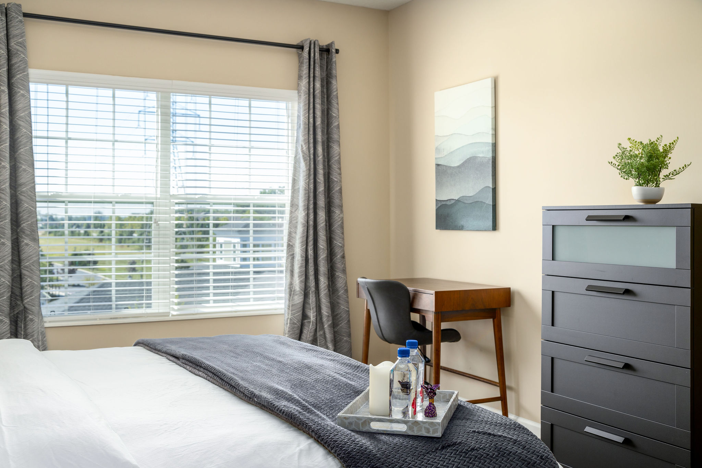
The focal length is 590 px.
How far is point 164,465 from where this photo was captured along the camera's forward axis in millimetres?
1370

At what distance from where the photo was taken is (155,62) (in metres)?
3.91

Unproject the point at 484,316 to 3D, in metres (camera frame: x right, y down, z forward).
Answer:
(0.79, 0.49, 3.48)

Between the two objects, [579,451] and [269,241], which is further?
[269,241]

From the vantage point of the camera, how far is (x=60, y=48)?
3658mm

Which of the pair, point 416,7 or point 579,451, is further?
point 416,7

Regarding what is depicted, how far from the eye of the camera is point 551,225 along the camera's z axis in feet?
8.95

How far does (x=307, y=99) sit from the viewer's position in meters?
4.23

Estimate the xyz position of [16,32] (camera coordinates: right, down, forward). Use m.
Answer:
(-1.98, -1.20, 3.47)

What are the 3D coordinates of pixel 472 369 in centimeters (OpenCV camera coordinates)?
(79, 89, 383)

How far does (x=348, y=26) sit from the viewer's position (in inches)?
177

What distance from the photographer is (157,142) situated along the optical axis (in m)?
3.94

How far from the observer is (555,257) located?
2721 mm

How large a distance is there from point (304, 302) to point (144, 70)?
192 cm

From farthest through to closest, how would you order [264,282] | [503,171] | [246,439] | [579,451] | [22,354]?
[264,282] > [503,171] > [579,451] > [22,354] > [246,439]

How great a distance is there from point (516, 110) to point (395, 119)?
1.29 meters

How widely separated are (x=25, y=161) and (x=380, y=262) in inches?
100

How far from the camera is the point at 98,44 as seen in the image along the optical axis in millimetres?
3756

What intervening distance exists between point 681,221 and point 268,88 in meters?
2.93

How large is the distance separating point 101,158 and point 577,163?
289 cm

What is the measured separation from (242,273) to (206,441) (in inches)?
109

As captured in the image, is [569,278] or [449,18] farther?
[449,18]

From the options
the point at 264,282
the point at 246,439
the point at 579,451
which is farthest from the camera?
the point at 264,282
